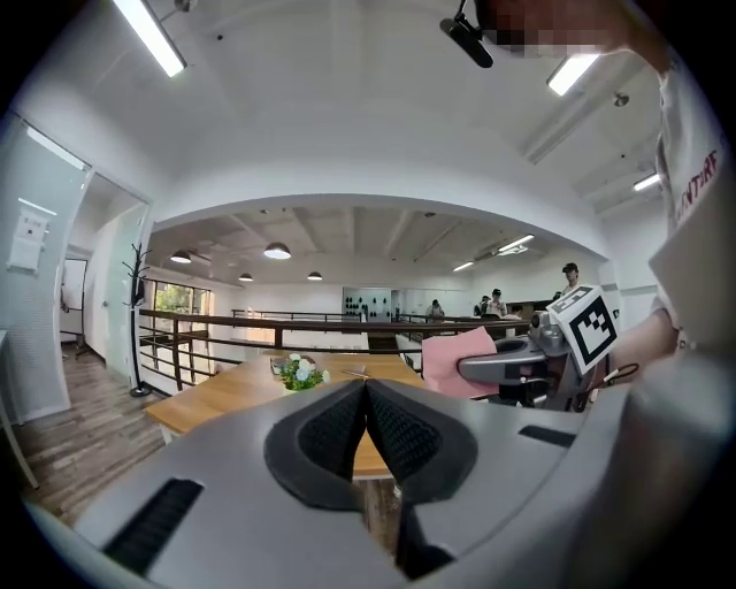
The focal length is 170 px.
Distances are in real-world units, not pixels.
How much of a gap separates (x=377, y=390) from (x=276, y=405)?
0.181ft

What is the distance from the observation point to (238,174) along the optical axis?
54.85 inches

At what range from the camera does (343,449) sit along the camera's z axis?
0.077 metres

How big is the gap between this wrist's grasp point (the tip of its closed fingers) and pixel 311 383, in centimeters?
47.5

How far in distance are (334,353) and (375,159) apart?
182.3cm

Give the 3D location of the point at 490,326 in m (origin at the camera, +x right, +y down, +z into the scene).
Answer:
(1.120, 0.280, 1.330)

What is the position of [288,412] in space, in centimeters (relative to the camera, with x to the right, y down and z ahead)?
(-3.3, 5.1, 6.3)

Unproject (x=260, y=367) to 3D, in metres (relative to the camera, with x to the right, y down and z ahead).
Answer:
(-0.550, 0.388, 0.806)

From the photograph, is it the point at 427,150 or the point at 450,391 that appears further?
the point at 427,150

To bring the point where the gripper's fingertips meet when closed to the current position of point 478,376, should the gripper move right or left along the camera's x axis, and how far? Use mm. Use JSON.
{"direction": "right", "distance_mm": 129}

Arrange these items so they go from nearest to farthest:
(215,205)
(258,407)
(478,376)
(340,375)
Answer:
(258,407) < (478,376) < (340,375) < (215,205)

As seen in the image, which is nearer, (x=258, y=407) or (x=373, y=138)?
(x=258, y=407)

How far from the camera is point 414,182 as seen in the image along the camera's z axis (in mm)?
1465

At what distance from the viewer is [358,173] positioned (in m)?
1.437

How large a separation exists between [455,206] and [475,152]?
1021 millimetres

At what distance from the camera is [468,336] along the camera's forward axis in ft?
0.684

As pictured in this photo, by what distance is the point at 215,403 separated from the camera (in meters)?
0.413

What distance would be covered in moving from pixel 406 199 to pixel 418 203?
0.424 feet

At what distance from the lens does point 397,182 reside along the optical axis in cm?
145.2

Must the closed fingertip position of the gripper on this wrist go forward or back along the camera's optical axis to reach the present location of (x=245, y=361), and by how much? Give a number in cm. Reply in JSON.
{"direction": "forward", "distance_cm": 75.1}

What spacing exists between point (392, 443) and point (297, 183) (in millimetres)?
1839

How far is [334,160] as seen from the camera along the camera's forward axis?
1.439 meters

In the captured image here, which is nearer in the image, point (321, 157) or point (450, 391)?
point (450, 391)

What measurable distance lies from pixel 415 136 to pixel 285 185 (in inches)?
60.40

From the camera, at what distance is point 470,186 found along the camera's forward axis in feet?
4.975

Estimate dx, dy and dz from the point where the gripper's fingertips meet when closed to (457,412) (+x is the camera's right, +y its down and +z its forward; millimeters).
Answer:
(31, -5, -51)

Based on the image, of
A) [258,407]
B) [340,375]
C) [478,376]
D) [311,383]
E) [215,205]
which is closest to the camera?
[258,407]
